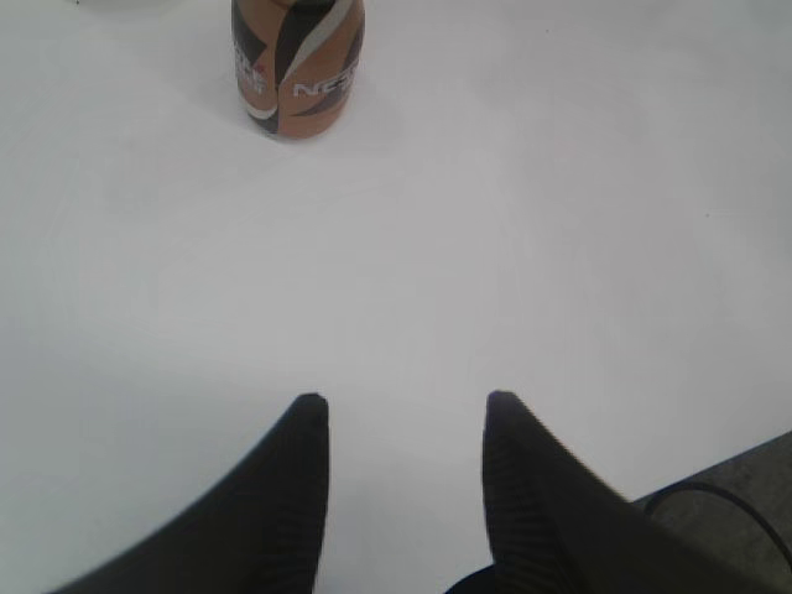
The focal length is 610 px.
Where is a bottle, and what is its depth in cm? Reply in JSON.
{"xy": [295, 46], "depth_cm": 24.4}
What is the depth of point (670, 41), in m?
0.39
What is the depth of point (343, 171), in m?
0.33
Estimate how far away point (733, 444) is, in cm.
35.6
